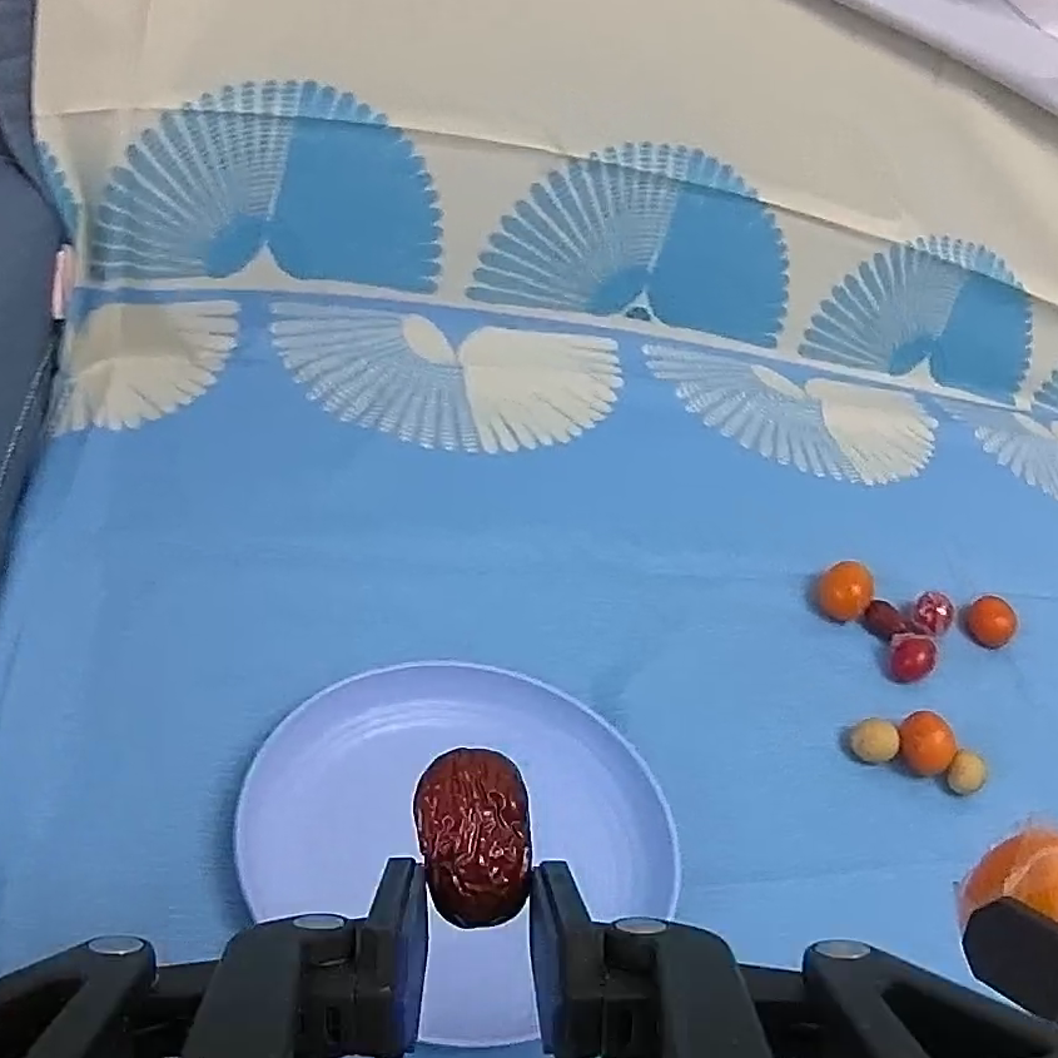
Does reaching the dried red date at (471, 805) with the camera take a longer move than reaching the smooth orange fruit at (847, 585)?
no
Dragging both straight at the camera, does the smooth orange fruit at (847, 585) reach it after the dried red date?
yes
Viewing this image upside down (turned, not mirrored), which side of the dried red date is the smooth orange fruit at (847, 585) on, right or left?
left
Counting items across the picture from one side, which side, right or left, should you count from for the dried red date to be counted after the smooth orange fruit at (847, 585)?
right
